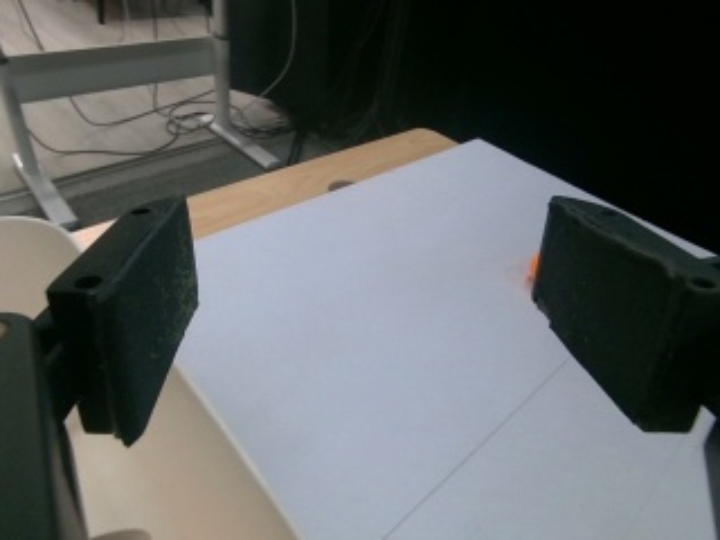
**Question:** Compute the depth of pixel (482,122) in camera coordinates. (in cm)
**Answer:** 155.8 centimeters

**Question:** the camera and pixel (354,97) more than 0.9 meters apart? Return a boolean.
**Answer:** true

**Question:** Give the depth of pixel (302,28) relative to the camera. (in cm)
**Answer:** 187.0 centimeters

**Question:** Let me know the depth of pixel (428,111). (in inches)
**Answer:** 67.2 inches

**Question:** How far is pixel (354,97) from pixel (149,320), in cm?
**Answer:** 195.1 centimeters

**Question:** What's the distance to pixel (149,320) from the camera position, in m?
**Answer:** 0.086 meters

